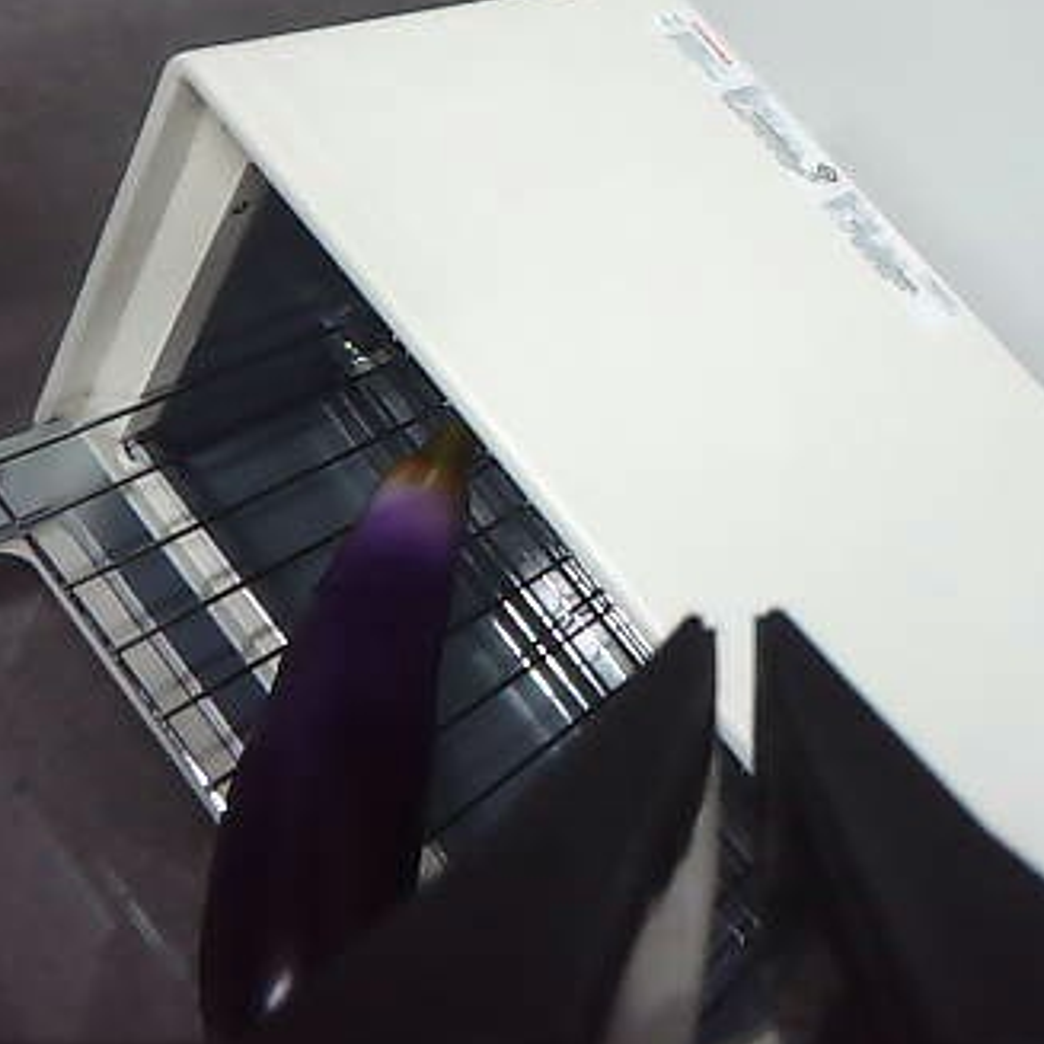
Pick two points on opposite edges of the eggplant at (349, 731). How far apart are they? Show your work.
Physical size ~ 3.7 cm
Opposite edges: (258, 719), (429, 742)
Size in pixels = sqrt((429 - 258)**2 + (742 - 719)**2) = 173 px
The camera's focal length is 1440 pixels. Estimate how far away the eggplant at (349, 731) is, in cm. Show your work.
Distance = focal length * physical size / size in pixels = 1440 * 3.7 / 173 = 30.8 cm
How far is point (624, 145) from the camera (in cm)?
44.9
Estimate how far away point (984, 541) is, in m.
0.42
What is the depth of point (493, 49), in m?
0.45
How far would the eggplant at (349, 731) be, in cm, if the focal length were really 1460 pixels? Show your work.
Distance = focal length * physical size / size in pixels = 1460 * 3.7 / 173 = 31.2 cm
